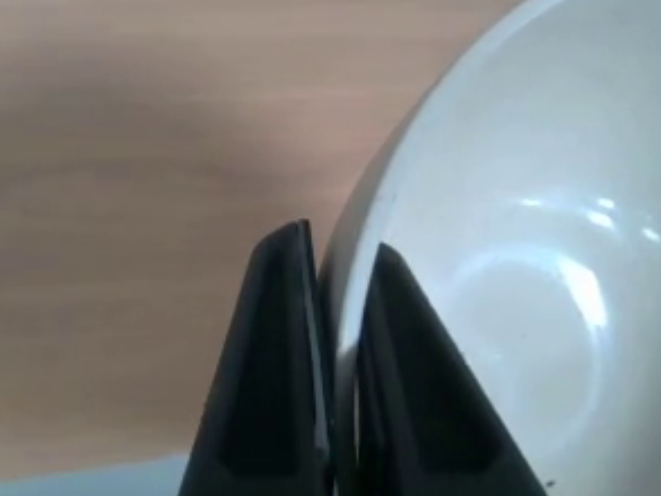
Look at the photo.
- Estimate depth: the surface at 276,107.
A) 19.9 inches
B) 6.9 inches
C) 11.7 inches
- C
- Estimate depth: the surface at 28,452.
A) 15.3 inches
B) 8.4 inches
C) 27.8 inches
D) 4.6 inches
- B
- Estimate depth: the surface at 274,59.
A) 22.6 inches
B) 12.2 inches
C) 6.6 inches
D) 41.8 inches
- B
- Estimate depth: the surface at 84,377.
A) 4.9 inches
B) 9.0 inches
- B
